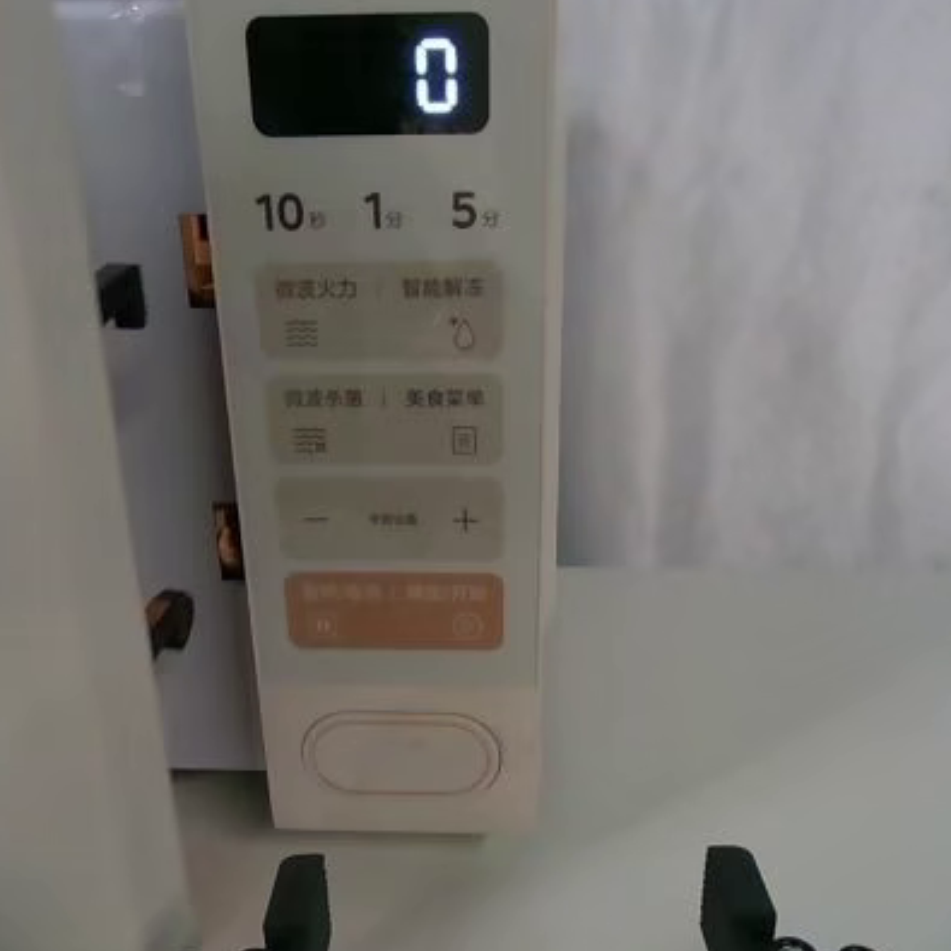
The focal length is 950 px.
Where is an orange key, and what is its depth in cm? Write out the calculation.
Location: (393, 612)
Edges: (287, 611), (504, 611)
Size in pixels = 504 - 287 = 217 px
Real size ~ 5.9 cm
Distance from the camera = focal length * real size / size in pixels = 950 * 5.9 / 217 = 25.8 cm
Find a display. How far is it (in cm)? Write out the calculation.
Location: (364, 78)
Edges: (249, 74), (487, 74)
Size in pixels = 487 - 249 = 238 px
Real size ~ 5.2 cm
Distance from the camera = focal length * real size / size in pixels = 950 * 5.2 / 238 = 20.8 cm
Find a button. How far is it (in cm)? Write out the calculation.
Location: (398, 759)
Edges: (302, 755), (501, 755)
Size in pixels = 501 - 302 = 199 px
Real size ~ 5.8 cm
Distance from the camera = focal length * real size / size in pixels = 950 * 5.8 / 199 = 27.7 cm
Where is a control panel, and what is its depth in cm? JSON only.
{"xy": [374, 343], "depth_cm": 22.9}
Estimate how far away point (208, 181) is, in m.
0.21
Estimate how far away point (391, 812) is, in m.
0.28
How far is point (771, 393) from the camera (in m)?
0.55
